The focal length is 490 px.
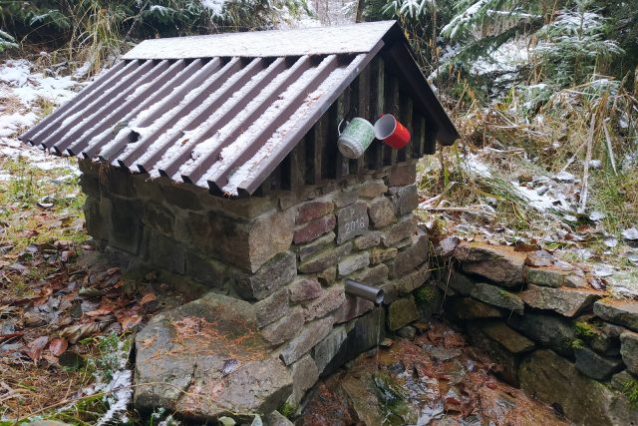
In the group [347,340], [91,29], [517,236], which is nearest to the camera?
[347,340]

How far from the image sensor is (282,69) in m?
2.86

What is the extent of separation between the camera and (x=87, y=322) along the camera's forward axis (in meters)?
2.93

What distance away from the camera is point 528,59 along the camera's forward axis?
22.6 ft

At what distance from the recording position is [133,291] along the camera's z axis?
3.23 metres

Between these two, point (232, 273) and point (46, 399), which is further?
point (232, 273)

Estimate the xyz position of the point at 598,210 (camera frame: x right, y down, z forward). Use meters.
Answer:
(2.57, -0.03, 4.46)

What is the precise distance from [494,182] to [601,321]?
1872 mm

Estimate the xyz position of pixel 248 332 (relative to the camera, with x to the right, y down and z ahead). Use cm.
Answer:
(-37, 63, 257)

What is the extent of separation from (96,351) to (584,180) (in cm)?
437

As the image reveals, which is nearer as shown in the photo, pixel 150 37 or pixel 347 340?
pixel 347 340

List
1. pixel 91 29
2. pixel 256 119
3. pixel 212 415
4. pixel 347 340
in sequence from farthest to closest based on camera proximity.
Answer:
1. pixel 91 29
2. pixel 347 340
3. pixel 256 119
4. pixel 212 415

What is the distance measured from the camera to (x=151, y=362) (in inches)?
89.0

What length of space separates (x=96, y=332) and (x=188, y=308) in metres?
0.62

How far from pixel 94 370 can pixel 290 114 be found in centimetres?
164

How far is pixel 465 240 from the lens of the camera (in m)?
4.05

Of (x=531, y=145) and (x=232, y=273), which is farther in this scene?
(x=531, y=145)

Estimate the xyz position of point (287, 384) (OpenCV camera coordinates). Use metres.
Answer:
(-0.15, 0.81, 2.28)

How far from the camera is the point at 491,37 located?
21.2 feet

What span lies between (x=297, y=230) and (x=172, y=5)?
20.7ft

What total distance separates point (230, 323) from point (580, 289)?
7.91ft

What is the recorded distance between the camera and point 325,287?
10.3 ft

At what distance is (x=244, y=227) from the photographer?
2547 millimetres
